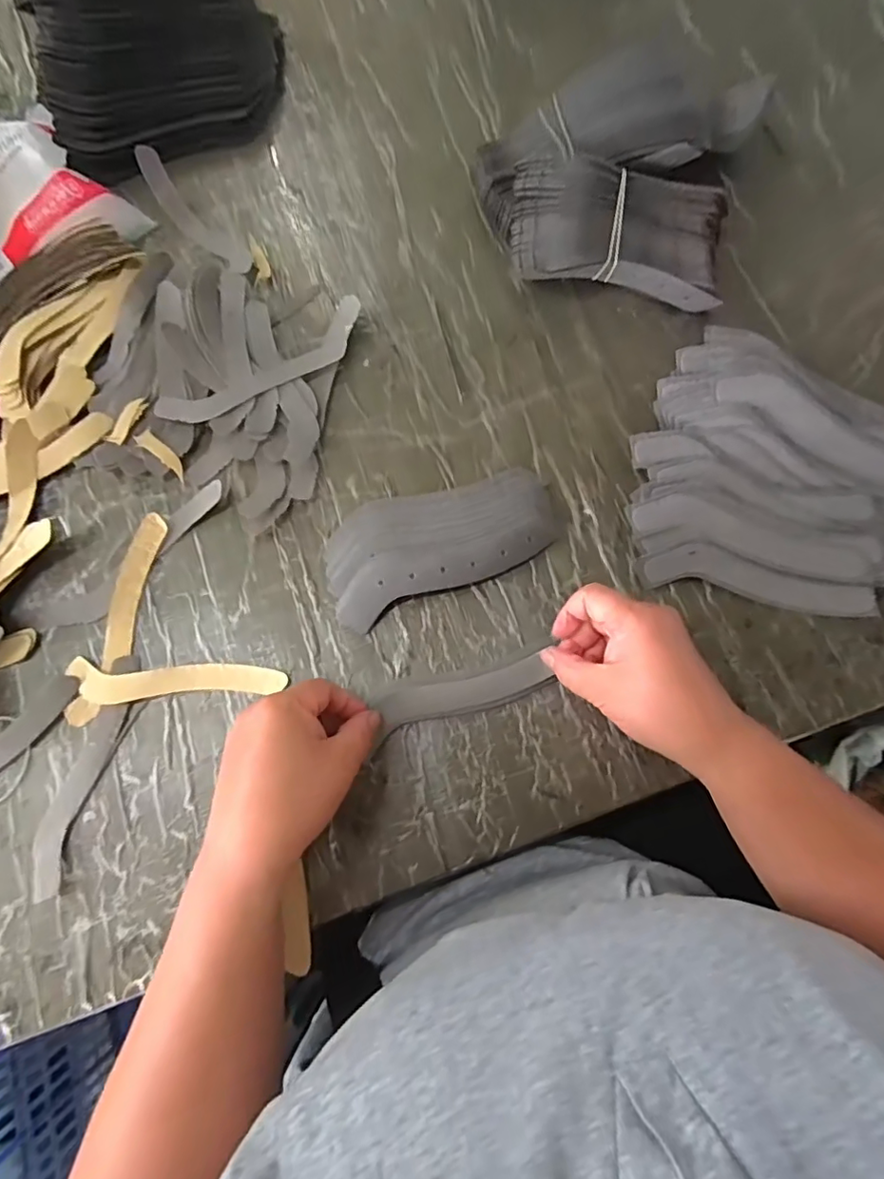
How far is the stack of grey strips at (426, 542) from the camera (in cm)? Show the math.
Opposite edges: (328, 585), (546, 490)
True size ~ 17.6 cm
Size in pixels = sqrt((546 - 328)**2 + (585 - 490)**2) = 238 px
Focal length ~ 560 px
Distance from the camera = focal length * true size / size in pixels = 560 * 17.6 / 238 = 41.4 cm
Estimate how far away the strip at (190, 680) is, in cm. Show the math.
Opposite edges: (65, 673), (288, 684)
True size ~ 15.5 cm
Size in pixels = sqrt((288 - 65)**2 + (684 - 673)**2) = 223 px
Distance from the camera = focal length * true size / size in pixels = 560 * 15.5 / 223 = 38.9 cm
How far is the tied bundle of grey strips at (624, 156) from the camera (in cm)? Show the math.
Opposite edges: (477, 152), (726, 212)
True size ~ 20.9 cm
Size in pixels = sqrt((726 - 477)**2 + (212 - 152)**2) = 256 px
Distance from the camera = focal length * true size / size in pixels = 560 * 20.9 / 256 = 45.7 cm
